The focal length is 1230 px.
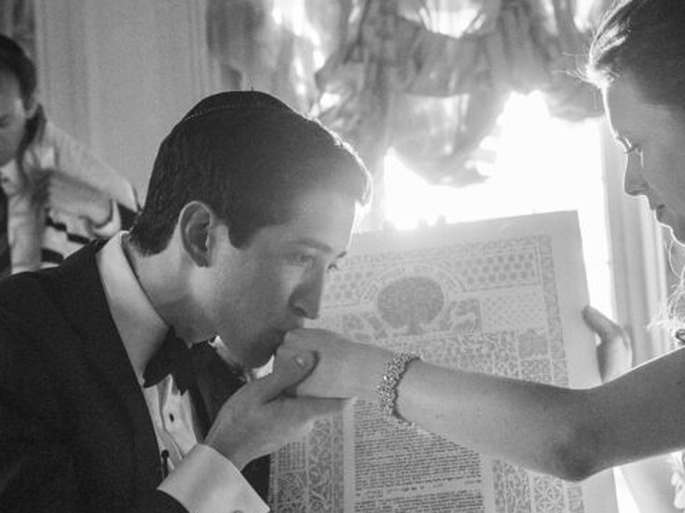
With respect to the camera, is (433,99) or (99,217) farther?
(433,99)

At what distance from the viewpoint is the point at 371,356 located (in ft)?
5.36

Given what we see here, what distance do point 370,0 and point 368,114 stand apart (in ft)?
1.57

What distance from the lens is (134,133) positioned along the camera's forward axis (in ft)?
16.4

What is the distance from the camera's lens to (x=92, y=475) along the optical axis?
1.57 m

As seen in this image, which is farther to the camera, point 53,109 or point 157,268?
point 53,109

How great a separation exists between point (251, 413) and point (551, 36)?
11.9 feet

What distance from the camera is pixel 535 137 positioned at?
5154mm

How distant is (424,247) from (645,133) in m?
0.39

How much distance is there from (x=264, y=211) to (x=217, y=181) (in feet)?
0.26

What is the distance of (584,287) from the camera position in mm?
1825

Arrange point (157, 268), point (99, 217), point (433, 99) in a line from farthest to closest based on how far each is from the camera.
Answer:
point (433, 99) > point (99, 217) > point (157, 268)

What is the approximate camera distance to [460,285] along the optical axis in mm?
1880

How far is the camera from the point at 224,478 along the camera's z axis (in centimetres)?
149

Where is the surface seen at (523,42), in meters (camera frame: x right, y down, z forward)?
(0.73, -0.86, 4.94)

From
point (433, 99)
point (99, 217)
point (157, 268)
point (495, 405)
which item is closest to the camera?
point (495, 405)

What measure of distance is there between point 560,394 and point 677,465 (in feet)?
1.13

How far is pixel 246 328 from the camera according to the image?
180cm

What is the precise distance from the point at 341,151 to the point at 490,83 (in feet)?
10.7

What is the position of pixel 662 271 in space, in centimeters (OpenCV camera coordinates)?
(131, 6, 497)

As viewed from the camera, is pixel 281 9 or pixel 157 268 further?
pixel 281 9

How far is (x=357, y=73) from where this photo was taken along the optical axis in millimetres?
4953

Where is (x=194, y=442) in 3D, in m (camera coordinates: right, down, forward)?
(-0.23, 0.29, 1.93)
